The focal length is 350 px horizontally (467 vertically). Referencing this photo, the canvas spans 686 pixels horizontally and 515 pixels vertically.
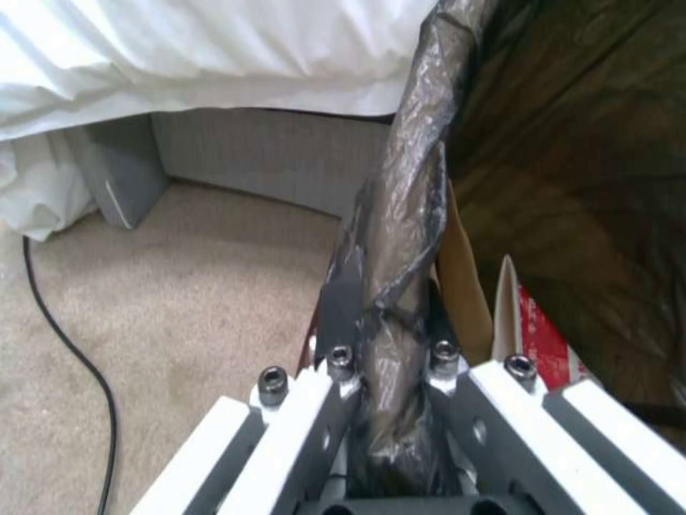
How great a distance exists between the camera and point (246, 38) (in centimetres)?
39.2

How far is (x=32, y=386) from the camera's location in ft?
1.521

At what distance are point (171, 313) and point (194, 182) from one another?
26.5 centimetres

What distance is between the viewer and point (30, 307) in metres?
0.538

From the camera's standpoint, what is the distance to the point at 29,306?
539 mm

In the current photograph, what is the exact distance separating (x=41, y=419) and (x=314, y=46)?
18.95 inches

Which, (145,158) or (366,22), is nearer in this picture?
(366,22)

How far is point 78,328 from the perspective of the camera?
1.692 ft

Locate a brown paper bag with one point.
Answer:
[461, 287]

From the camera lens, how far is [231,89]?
0.443 meters

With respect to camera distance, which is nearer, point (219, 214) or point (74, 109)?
point (74, 109)

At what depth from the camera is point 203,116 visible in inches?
24.18

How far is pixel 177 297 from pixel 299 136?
27.2 centimetres

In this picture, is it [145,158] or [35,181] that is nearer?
[35,181]

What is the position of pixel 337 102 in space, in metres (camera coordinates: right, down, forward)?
(-0.006, -0.142, 0.420)

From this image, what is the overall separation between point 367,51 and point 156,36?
24.9cm

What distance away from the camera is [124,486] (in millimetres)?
391

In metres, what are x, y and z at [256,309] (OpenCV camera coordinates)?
(-0.133, 0.056, 0.537)
